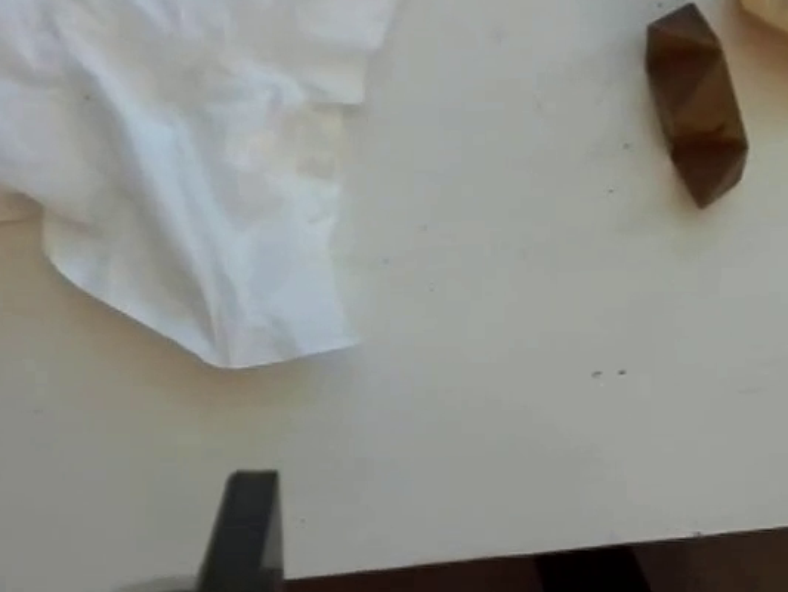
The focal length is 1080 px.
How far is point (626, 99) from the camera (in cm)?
37.2
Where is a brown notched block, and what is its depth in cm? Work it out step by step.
Pixel: (692, 86)
Endpoints: (670, 14), (722, 195)
Size in pixels = sqrt((722 - 670)**2 + (195 - 14)**2) = 188 px
Physical size ~ 6.2 cm
Depth = focal length * physical size / size in pixels = 1080 * 6.2 / 188 = 35.6 cm
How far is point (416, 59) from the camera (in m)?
0.367
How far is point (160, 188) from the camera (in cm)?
35.4
